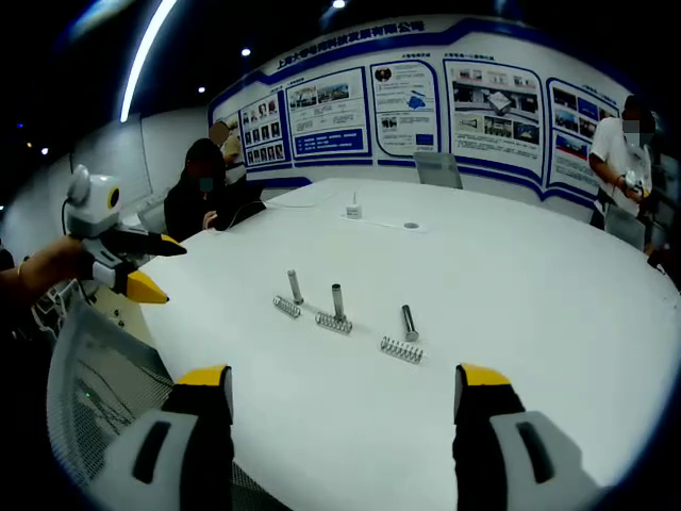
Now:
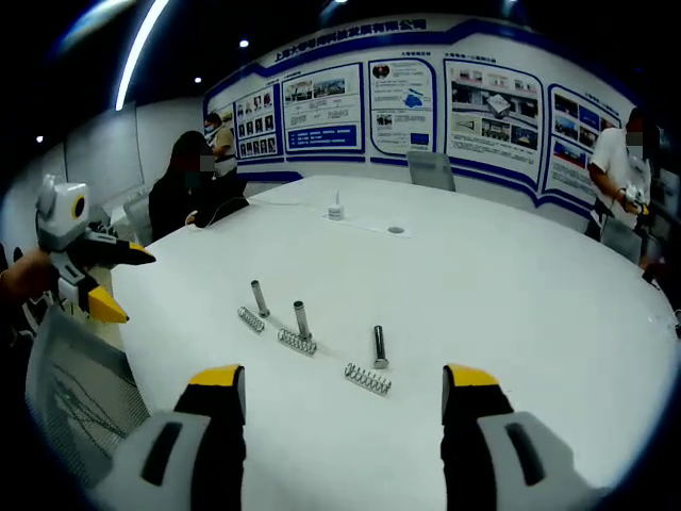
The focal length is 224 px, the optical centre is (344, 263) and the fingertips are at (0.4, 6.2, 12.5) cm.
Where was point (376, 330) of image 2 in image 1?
[404, 309]
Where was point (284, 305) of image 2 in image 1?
[319, 290]
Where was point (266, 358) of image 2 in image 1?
[304, 339]
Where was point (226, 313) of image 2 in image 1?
[260, 303]
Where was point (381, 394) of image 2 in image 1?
[414, 362]
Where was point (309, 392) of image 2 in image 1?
[348, 365]
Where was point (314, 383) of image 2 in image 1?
[350, 358]
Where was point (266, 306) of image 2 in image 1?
[300, 294]
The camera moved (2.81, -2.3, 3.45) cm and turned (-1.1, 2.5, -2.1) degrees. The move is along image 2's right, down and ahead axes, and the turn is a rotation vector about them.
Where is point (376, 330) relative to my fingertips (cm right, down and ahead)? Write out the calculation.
In image 1: (404, 309)
Lens distortion: small
Corrected for the turn = (404, 309) rotated by (1.1, -2.5, 2.1) degrees = (392, 306)
Shift in y = 306 - 330 = -24 px
Pixels from centre = 306 - 263 = 43 px
Depth = (focal length · move down - pixels from centre · move ahead) / shift = (224 · (-2.3) - 43 · 3.45) / (-24) = (-515.2 - 148.35) / (-24) = -663.55 / (-24) = 27.6 cm
Right of the camera ≈ 4.1 cm
Down from the camera ≈ 8.6 cm
Offset = (right, down, depth) - fingertips = (4.1, 8.6, 27.6) - (0.4, 6.2, 12.5) = (3.7, 2.4, 15.1) cm
If I closed now, would that point be between the fingertips? no
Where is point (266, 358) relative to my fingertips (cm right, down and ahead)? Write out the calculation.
In image 1: (304, 339)
Lens distortion: too large to triangulate
Depth by eye ≈ 24.2 cm
Right of the camera ≈ -9.4 cm
Down from the camera ≈ 11.4 cm
Offset = (right, down, depth) - fingertips = (-9.4, 11.4, 24.2) - (0.4, 6.2, 12.5) = (-9.8, 5.2, 11.7) cm
If I closed now, would that point be between the fingertips? no
